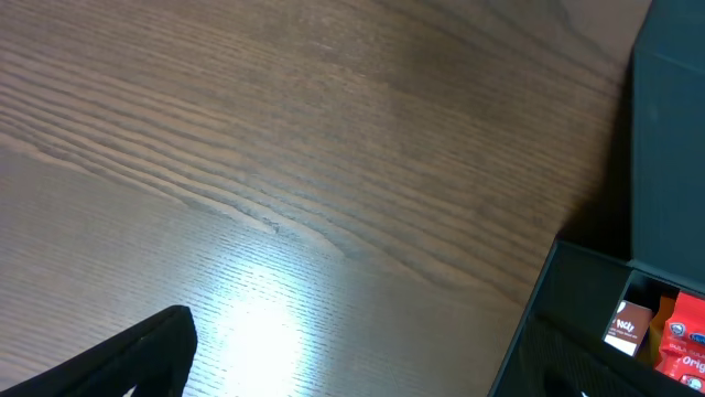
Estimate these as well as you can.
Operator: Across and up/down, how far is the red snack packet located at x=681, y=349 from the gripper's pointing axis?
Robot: 23.2 cm right; 13.4 cm down
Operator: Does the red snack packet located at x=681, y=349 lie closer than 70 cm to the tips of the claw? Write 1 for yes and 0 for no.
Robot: 1
